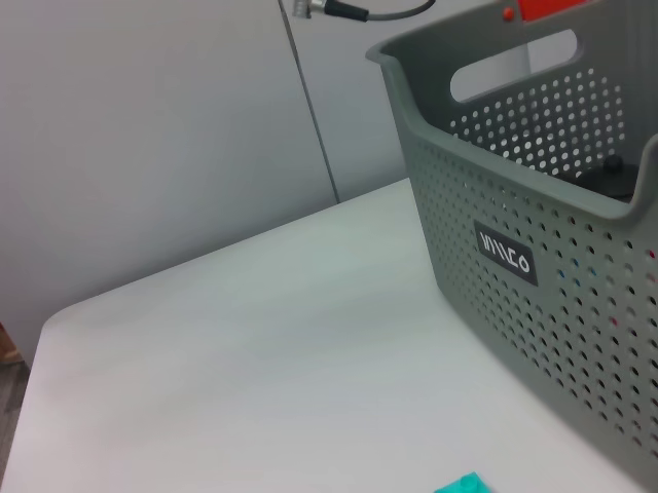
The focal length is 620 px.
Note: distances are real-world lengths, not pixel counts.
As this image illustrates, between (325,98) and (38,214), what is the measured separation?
326 mm

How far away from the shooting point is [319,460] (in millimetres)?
381

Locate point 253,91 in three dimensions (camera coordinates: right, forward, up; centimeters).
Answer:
(-8.7, 66.2, 16.8)

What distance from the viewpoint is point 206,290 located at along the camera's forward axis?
24.35 inches

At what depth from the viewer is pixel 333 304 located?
530 millimetres

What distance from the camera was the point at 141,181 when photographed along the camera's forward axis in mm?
667

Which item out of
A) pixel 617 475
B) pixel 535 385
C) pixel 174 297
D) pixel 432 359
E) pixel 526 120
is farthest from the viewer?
pixel 174 297

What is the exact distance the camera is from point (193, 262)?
0.686m

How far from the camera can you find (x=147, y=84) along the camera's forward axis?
2.067 feet

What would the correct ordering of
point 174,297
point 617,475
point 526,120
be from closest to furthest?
1. point 617,475
2. point 526,120
3. point 174,297

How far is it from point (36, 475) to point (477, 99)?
426mm

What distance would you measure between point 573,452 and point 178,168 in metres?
0.490

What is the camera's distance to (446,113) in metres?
0.475

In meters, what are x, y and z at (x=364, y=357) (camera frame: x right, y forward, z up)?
(0.021, 0.455, -0.079)

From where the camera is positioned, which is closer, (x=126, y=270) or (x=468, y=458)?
(x=468, y=458)

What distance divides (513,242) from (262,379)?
23.3 centimetres

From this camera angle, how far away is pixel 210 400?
46.4 centimetres

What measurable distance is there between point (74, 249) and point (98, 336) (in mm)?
125

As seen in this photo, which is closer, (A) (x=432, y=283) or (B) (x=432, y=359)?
(B) (x=432, y=359)

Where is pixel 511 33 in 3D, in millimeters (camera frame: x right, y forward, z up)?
(132, 470, 162)

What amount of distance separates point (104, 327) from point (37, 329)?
134 millimetres

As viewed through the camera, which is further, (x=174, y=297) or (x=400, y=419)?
(x=174, y=297)

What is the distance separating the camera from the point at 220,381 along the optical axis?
480mm
